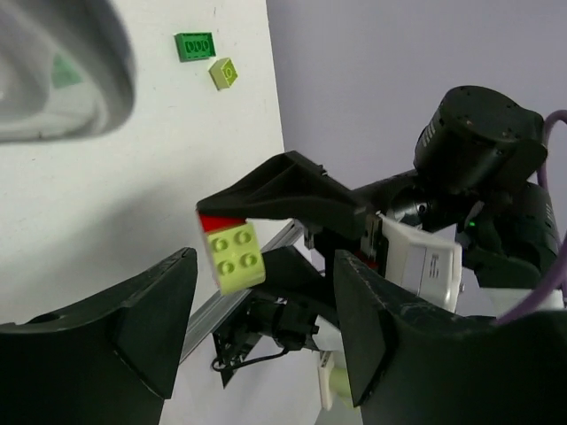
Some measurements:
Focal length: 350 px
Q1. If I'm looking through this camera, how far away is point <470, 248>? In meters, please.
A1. 0.260

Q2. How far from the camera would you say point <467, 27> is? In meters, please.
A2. 0.562

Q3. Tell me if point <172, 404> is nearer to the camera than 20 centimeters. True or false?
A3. false

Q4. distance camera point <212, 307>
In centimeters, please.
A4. 55.4

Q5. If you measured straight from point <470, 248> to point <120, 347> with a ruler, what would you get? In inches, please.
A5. 10.1

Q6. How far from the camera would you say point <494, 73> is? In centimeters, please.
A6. 57.0

